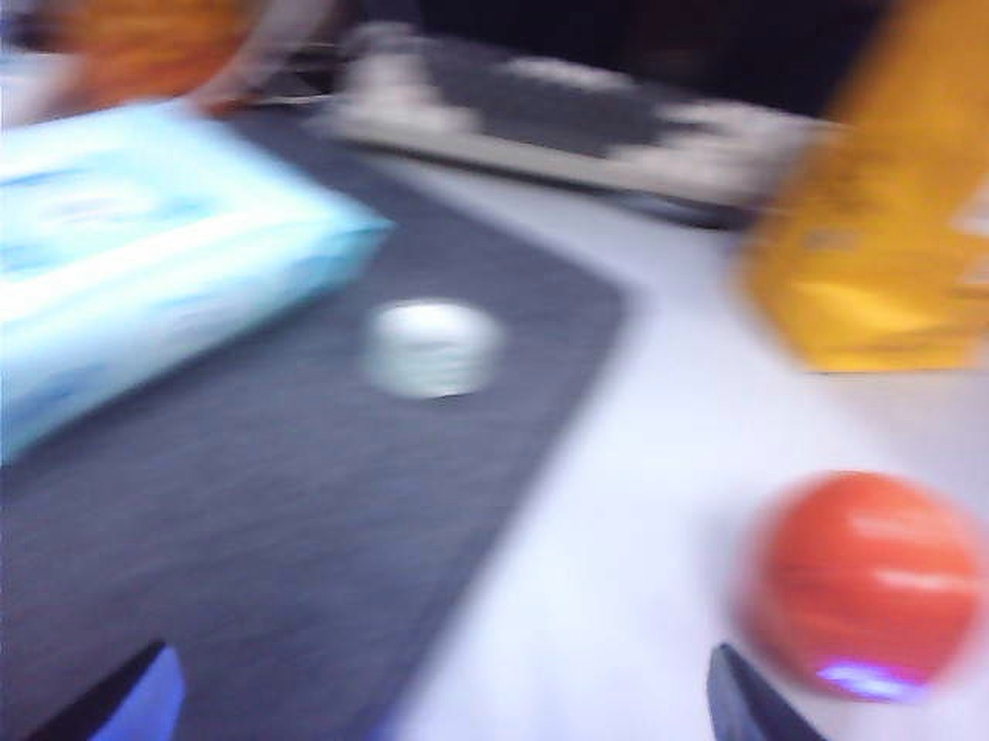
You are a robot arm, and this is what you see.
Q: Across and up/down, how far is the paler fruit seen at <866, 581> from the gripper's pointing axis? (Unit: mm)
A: 117 millimetres right and 80 millimetres down
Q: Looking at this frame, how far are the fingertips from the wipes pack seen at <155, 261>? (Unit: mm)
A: around 196 millimetres
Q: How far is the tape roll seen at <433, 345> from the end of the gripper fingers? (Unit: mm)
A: around 194 millimetres
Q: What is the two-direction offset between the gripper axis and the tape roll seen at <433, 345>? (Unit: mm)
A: 22 millimetres left and 47 millimetres down
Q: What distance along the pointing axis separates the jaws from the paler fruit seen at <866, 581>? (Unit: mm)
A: around 93 millimetres
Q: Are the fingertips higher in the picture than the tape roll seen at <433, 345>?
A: no
